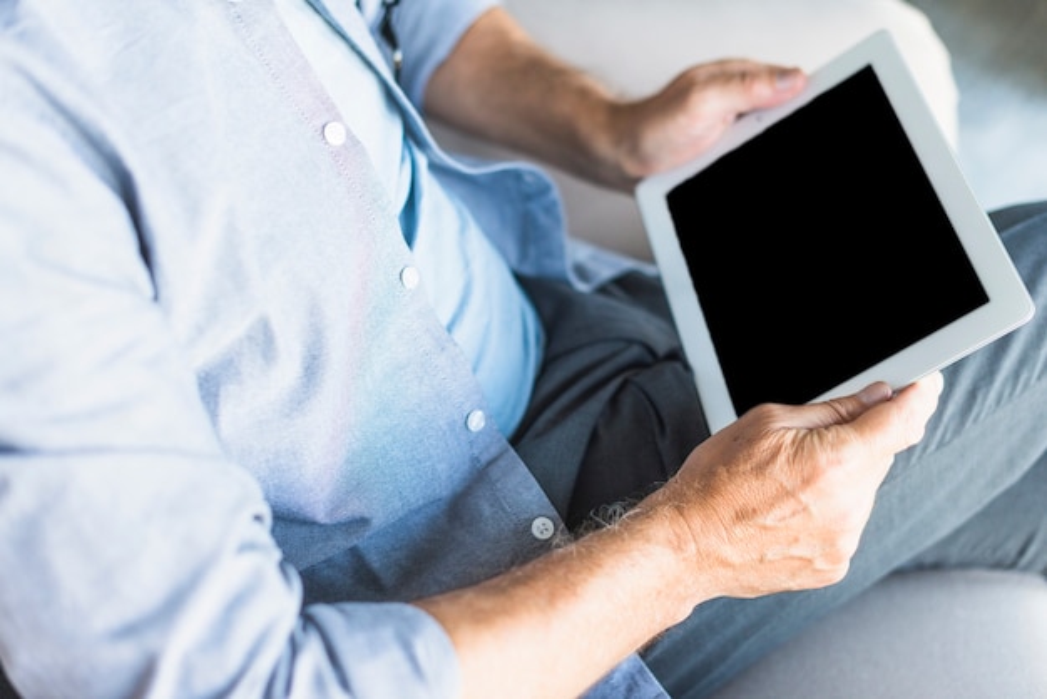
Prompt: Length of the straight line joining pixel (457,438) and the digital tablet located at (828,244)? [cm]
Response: ~25.3 cm

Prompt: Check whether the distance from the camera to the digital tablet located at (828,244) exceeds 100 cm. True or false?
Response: False

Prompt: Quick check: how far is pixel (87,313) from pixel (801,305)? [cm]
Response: ~42.0 cm

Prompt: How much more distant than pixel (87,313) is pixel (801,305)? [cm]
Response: ~19.0 cm

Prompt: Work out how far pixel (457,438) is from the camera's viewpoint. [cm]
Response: ~86.1 cm

